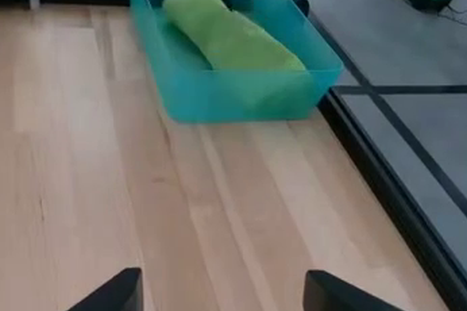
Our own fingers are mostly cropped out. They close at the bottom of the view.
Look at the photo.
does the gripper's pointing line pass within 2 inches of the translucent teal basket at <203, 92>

yes

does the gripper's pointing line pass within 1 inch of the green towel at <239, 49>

no

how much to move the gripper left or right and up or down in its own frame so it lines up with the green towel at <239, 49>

right: 6.0 centimeters and up: 6.3 centimeters

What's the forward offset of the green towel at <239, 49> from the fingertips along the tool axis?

roughly 43.7 centimeters

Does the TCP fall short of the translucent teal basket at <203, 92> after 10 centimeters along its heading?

yes

